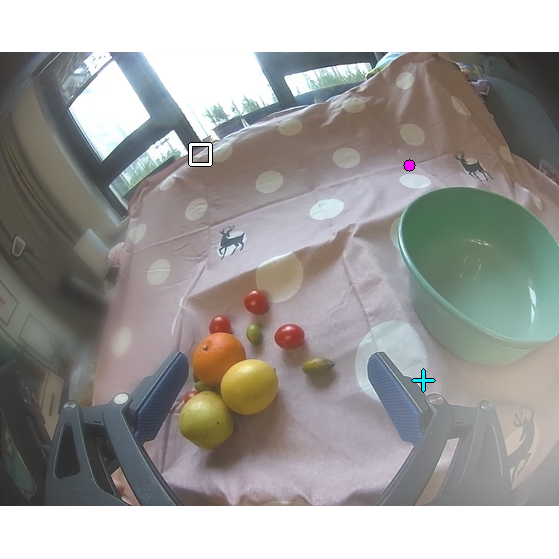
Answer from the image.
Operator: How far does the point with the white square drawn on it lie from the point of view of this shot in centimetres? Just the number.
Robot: 51.6
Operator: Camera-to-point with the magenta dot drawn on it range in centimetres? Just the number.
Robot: 35.0
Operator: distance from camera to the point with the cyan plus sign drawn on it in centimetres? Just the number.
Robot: 12.1
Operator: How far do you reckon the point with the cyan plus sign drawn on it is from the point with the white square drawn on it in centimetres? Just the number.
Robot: 69.8
